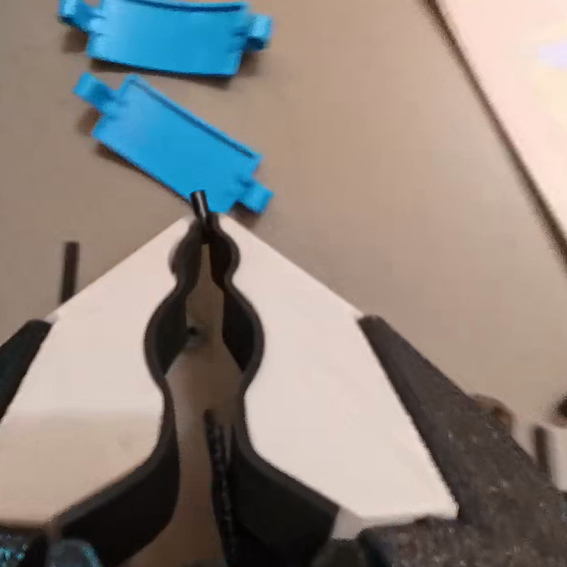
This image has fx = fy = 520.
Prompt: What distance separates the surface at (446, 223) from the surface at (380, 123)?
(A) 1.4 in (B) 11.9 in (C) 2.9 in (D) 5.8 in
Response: (A)

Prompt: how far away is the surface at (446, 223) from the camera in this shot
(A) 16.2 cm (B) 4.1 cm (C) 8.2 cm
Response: (A)

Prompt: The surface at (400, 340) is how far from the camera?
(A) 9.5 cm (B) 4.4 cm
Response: (A)

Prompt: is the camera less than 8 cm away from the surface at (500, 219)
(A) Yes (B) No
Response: (B)

